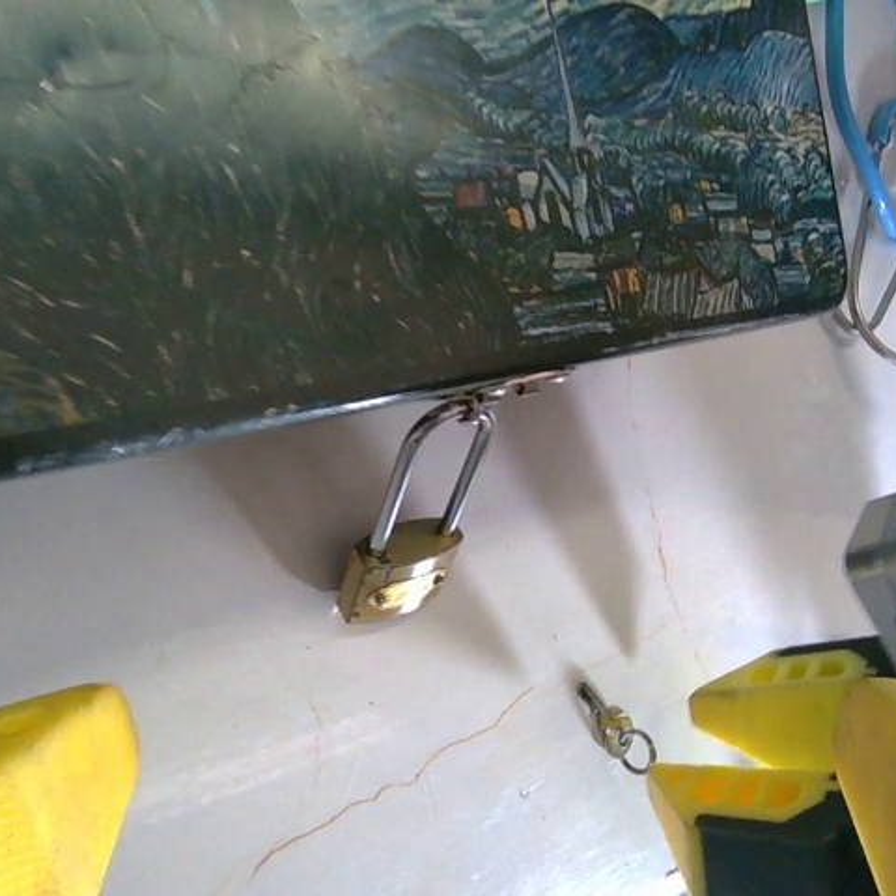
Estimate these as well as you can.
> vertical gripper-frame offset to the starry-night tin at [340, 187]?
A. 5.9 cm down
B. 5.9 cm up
B. 5.9 cm up
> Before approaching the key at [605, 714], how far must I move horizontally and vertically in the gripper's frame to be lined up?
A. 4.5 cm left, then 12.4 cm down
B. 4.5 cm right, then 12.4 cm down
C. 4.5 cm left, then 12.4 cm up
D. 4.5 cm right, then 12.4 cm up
B. 4.5 cm right, then 12.4 cm down
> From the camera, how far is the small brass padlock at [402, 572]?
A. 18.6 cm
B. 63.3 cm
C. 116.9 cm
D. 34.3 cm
A. 18.6 cm
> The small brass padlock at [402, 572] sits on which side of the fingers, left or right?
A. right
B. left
B. left
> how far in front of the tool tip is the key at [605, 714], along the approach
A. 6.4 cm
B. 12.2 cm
B. 12.2 cm
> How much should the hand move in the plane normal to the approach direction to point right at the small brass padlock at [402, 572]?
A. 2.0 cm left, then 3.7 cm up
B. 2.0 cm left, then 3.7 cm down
B. 2.0 cm left, then 3.7 cm down
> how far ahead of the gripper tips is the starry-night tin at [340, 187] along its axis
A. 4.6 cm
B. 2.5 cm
A. 4.6 cm
